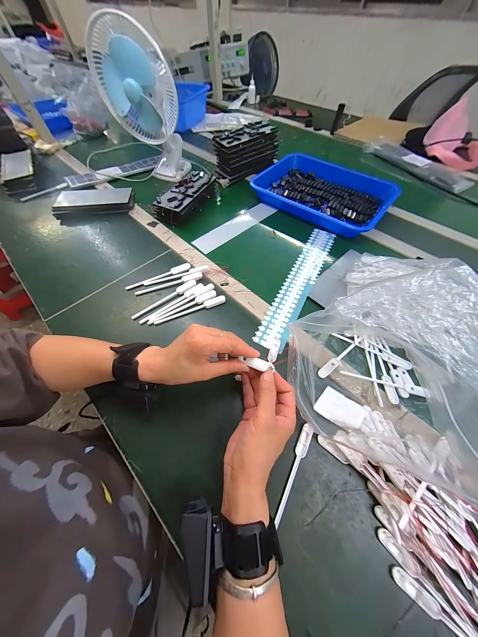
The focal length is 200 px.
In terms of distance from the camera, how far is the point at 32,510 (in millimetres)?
184

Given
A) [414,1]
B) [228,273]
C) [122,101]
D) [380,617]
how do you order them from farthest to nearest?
1. [414,1]
2. [122,101]
3. [228,273]
4. [380,617]

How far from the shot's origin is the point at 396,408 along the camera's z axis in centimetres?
31.3

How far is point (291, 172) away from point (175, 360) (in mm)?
733

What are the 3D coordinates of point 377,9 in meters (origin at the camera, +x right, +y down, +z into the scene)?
(0.860, -1.918, 1.253)

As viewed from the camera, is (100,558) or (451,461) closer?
(100,558)

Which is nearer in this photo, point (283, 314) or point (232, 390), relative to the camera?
point (232, 390)

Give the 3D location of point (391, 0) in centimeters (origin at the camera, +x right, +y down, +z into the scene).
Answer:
(91.2, -189.6, 120.6)

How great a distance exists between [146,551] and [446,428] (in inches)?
17.63

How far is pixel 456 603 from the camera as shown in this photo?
0.21 metres

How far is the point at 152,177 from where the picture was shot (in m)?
0.68

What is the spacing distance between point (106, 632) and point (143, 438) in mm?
158

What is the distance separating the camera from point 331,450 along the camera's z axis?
28.1cm

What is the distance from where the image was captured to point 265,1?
151.1 centimetres

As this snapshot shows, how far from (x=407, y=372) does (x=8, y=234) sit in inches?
38.42

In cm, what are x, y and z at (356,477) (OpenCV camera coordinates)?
(15.6, 21.2, 26.9)

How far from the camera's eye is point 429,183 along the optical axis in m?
0.66

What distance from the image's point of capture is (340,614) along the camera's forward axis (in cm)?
20.9

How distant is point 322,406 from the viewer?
0.994ft

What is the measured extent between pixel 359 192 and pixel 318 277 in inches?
14.46

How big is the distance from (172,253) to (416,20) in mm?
2120

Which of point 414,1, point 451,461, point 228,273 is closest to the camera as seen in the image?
point 451,461

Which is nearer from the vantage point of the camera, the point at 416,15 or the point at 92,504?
the point at 92,504
